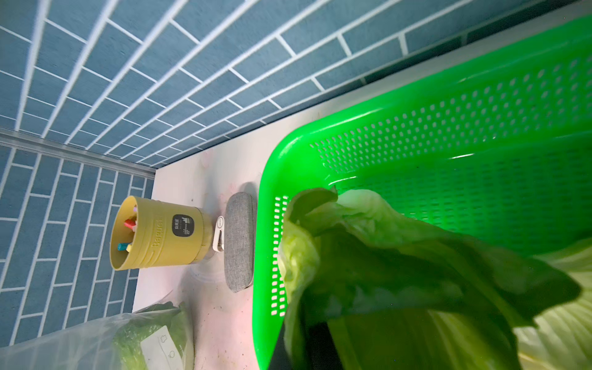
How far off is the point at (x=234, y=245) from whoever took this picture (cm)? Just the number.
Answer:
36.2
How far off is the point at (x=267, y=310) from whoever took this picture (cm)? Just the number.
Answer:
22.8
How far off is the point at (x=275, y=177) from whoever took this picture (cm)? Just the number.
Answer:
25.4
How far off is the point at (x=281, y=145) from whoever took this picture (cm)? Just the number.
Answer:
24.9
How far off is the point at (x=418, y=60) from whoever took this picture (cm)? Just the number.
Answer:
27.7
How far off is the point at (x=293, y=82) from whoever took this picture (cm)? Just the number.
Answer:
33.5
